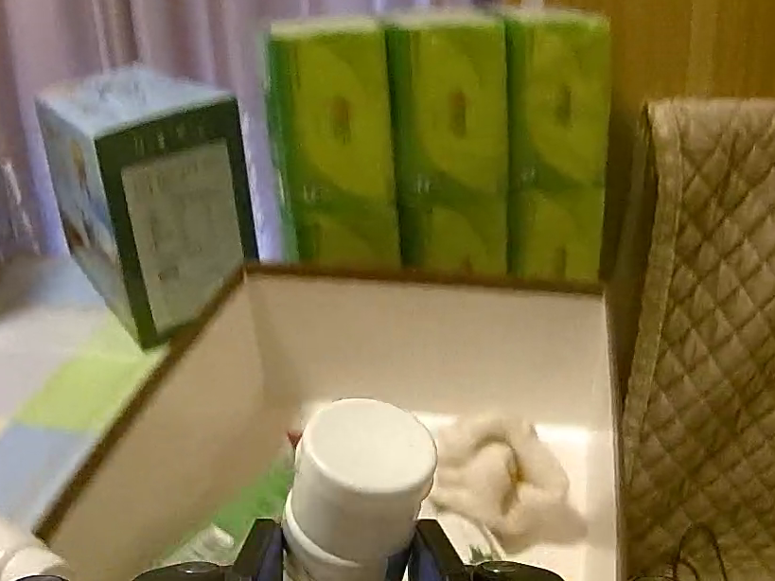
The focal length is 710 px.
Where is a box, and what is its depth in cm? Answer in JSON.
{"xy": [324, 68], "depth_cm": 44.9}
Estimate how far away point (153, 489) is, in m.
0.385
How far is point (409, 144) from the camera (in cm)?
48.3
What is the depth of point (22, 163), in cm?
169.3
